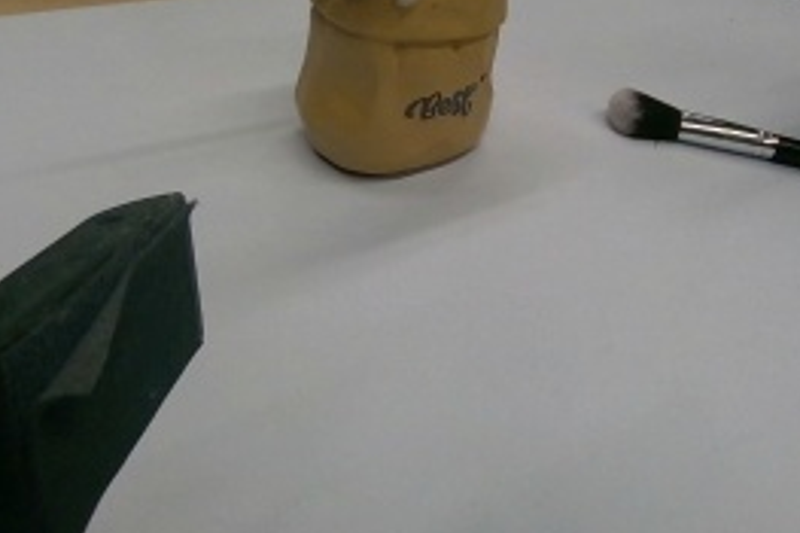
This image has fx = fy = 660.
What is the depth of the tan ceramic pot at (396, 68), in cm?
26.3
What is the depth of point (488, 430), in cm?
17.7
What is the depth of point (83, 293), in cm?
6.5
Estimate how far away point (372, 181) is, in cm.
26.8
